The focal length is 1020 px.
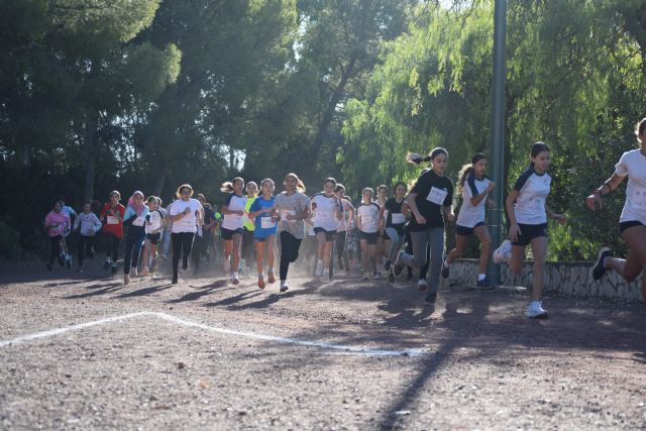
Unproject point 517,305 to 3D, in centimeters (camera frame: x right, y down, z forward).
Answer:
(244, 113, 1282)

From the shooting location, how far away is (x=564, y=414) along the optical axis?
16.9 feet

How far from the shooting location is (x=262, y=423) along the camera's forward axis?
4.96 metres

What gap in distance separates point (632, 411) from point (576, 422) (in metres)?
0.46

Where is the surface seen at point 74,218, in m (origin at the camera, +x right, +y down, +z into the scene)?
(-6.24, 0.08, 25.56)

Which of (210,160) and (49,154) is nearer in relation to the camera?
(49,154)

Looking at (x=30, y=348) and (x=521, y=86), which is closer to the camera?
(x=30, y=348)

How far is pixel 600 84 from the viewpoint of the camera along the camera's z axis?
16969mm

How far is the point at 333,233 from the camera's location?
18.7 meters

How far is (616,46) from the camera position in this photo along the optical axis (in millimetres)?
16875

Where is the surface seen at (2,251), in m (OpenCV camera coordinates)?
(-8.93, 1.01, 28.42)

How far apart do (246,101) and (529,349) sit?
1433 inches

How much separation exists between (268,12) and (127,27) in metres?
14.5

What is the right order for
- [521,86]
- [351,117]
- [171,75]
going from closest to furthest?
1. [521,86]
2. [171,75]
3. [351,117]

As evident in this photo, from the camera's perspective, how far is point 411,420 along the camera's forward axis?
5.02 meters

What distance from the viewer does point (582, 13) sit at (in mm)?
17000

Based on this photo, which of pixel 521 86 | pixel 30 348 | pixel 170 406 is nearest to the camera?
pixel 170 406

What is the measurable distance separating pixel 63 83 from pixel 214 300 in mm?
15495

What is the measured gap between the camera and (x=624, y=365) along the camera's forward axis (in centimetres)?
717

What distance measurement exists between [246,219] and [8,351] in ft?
42.7

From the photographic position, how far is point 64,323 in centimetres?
943

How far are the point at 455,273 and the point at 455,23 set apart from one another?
18.5ft
